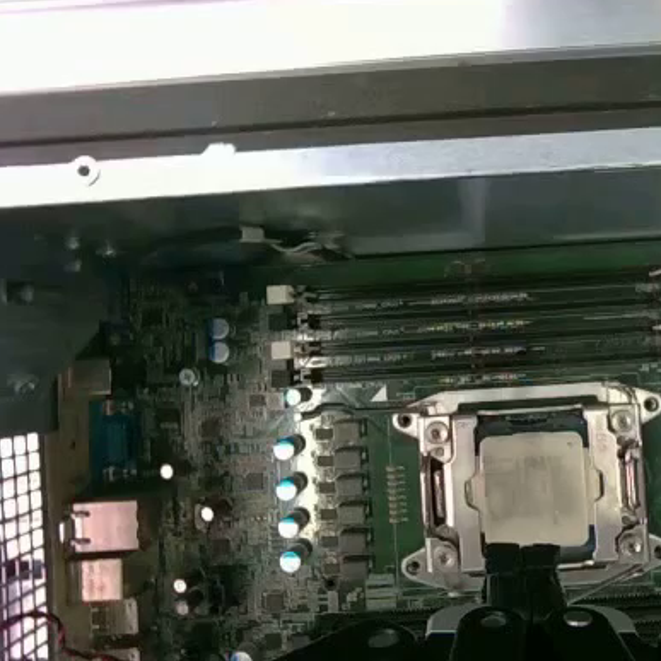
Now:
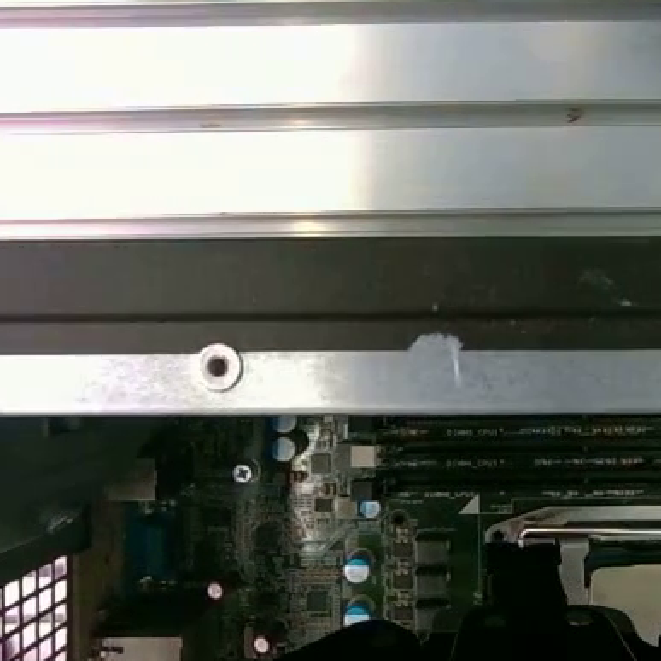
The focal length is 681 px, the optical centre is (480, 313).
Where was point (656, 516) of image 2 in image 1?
[536, 395]
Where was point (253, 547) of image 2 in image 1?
[200, 438]
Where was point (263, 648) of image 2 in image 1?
[209, 517]
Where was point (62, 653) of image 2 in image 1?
[38, 511]
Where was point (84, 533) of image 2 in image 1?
[52, 416]
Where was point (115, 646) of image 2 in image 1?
[83, 510]
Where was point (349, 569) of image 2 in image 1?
[277, 448]
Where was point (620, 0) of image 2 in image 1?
out of view
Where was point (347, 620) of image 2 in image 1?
[278, 496]
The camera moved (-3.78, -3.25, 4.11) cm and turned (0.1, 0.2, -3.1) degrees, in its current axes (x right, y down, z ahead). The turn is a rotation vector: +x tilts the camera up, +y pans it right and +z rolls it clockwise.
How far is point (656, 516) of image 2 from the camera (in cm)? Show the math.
In image 1: (536, 395)
Lens distortion: small
Without the rotation = (536, 395) rotated by (-0.1, -0.2, 3.1) degrees = (529, 399)
Disparity in x = 529 − 656 = -127 px
Pixels from centre = 529 − 480 = 49 px
Depth = (focal length × move right − pixels from centre × move ahead) / disparity = (681 × (-3.78) − 49 × 4.11) / (-127) = (-2574.18 − 201.39) / (-127) = -2775.57 / (-127) = 21.9 cm
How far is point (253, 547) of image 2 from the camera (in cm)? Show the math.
In image 1: (200, 438)
Lens distortion: small
Without the rotation = (200, 438) rotated by (-0.1, -0.2, 3.1) degrees = (191, 424)
Disparity in y = 424 − 547 = -123 px
Pixels from centre = 424 − 313 = 111 px
Depth = (focal length × move down − pixels from centre × move ahead) / disparity = (681 × (-3.25) − 111 × 4.11) / (-123) = (-2213.25 − 456.21) / (-123) = -2669.46 / (-123) = 21.7 cm
